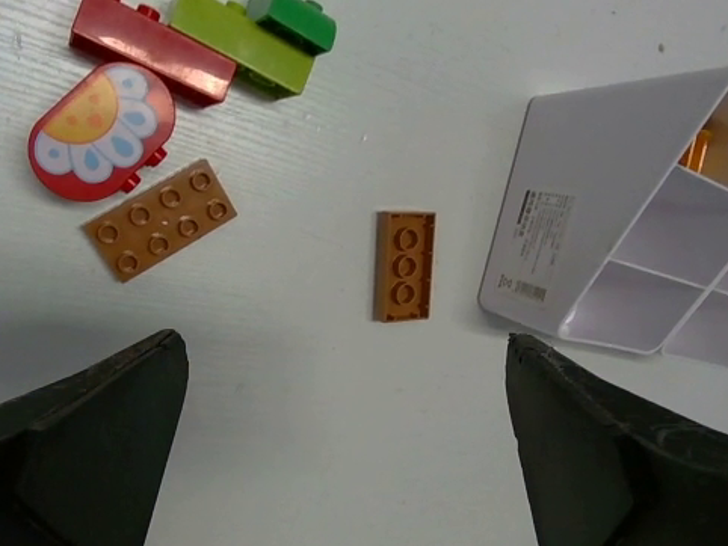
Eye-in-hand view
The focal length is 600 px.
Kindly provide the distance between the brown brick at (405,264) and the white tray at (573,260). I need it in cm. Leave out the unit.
9.3

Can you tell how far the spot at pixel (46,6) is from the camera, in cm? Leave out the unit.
24.8

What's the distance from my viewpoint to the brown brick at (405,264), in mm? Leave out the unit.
347

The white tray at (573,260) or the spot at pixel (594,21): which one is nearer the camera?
white tray at (573,260)

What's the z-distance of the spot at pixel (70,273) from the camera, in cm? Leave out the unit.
27.0

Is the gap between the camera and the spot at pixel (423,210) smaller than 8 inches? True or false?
False

